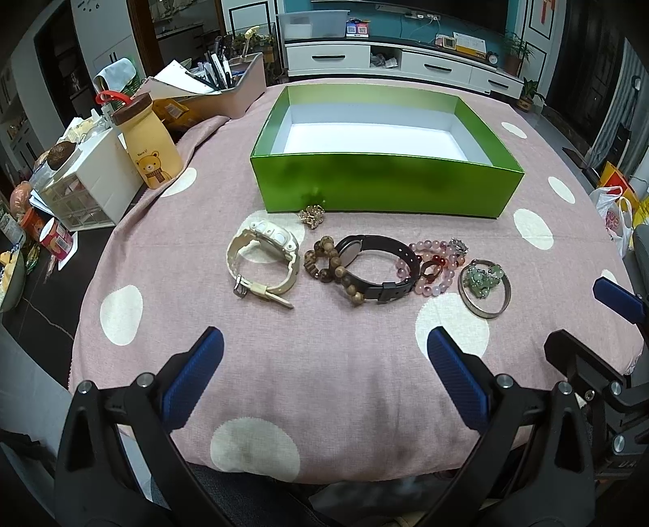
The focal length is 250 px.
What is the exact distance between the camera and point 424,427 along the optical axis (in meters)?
0.143

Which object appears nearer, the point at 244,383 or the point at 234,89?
the point at 244,383

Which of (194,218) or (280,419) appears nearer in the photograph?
(280,419)

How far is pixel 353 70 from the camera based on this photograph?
1439 millimetres

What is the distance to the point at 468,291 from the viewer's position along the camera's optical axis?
0.202 meters

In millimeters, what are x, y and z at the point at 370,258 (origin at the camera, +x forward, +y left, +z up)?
(225, -43, -1)

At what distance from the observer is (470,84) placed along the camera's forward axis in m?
1.397

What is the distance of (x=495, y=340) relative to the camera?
17.4 cm

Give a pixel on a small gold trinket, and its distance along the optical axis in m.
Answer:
(311,216), 0.241 m

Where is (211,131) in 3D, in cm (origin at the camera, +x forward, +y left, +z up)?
(36.4, 19.7, 22.1)

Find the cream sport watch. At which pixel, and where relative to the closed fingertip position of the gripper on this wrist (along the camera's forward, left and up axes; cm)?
[264,260], offset (9.8, 5.6, 3.2)

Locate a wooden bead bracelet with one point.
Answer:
[331,266]

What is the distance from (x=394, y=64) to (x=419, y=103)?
1.685 m

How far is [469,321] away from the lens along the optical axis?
186mm

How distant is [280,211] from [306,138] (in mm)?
148

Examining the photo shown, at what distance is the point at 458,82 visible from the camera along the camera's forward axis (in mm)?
1403

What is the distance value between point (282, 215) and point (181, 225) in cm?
12.5

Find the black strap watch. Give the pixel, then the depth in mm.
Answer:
[379, 264], 222 mm

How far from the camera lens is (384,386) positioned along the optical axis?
164 millimetres

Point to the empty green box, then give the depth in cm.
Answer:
(385, 185), 22.2 cm

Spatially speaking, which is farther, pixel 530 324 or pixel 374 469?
pixel 530 324

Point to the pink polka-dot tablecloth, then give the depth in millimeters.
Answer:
(325,365), 176 millimeters

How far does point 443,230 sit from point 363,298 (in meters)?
0.123
